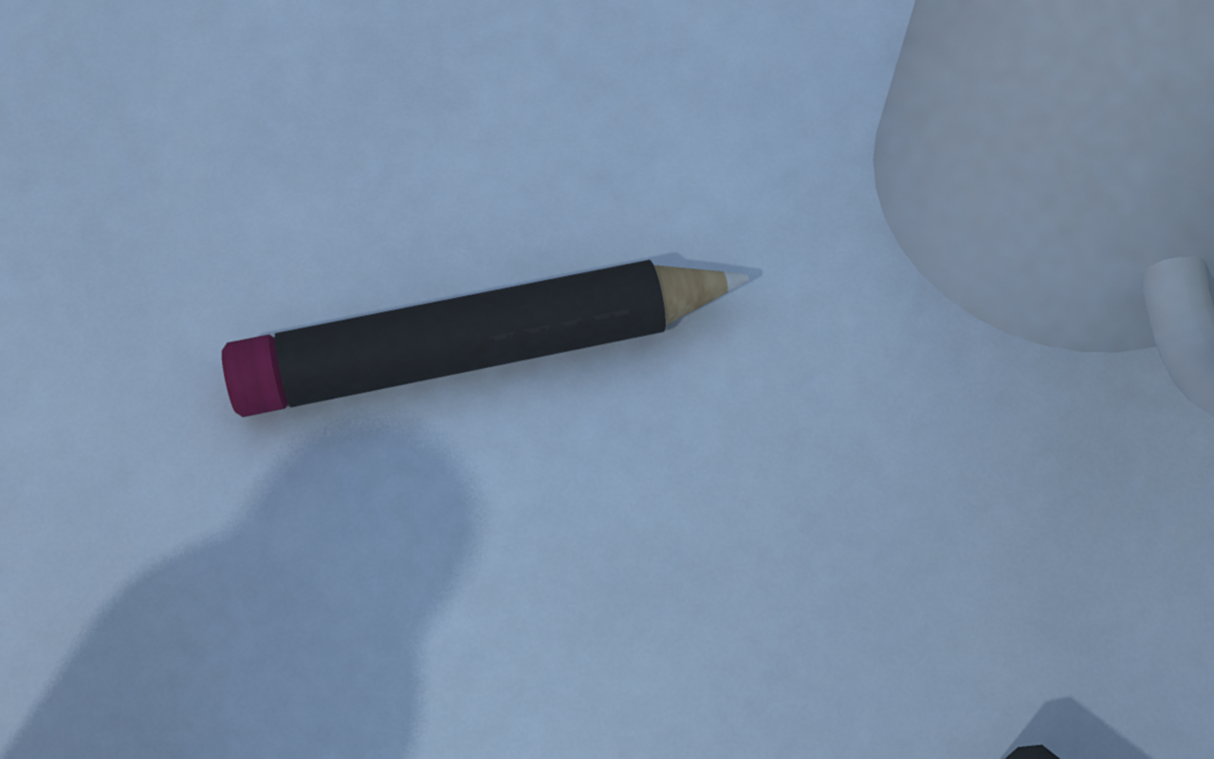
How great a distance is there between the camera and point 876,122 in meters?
0.288

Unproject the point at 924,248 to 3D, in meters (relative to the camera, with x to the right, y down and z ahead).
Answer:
(0.056, -0.023, 0.267)

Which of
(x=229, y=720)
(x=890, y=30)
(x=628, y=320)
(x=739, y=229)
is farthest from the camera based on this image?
(x=890, y=30)

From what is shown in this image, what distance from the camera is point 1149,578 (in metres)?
0.247

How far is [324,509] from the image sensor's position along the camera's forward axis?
9.85 inches

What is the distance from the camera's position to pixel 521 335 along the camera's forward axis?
253mm

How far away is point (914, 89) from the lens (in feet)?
0.821

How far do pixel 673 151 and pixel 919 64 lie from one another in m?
0.055

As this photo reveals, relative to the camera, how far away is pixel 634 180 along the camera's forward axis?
0.281 metres

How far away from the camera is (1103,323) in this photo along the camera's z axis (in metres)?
0.257

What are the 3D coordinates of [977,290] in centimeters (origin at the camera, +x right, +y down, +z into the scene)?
(6.5, -1.6, 26.2)

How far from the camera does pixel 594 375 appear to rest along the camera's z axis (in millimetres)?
262

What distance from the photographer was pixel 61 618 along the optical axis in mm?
241

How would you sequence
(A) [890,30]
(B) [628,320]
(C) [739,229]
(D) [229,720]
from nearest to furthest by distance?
(D) [229,720], (B) [628,320], (C) [739,229], (A) [890,30]

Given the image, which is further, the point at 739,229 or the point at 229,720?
the point at 739,229

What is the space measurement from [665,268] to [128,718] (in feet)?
0.375

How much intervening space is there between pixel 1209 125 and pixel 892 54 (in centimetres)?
9.7

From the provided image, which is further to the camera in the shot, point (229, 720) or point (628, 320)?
point (628, 320)

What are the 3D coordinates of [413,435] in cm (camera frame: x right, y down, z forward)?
(-3.3, 1.0, 25.7)

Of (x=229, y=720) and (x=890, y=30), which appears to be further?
(x=890, y=30)

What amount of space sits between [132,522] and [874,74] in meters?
0.161

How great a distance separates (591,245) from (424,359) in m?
0.042

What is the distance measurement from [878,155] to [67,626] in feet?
0.536
